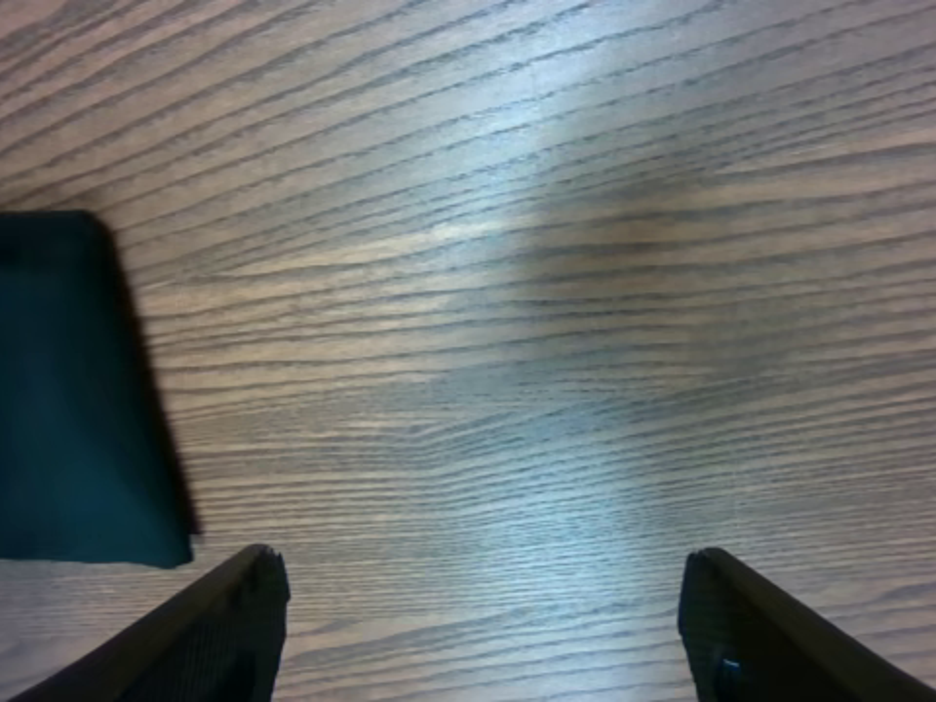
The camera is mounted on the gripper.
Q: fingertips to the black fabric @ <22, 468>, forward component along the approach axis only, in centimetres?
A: 15.3 cm
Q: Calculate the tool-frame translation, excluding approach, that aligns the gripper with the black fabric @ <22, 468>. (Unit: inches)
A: left 7.9 in, down 3.5 in
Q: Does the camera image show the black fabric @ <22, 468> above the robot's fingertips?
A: yes
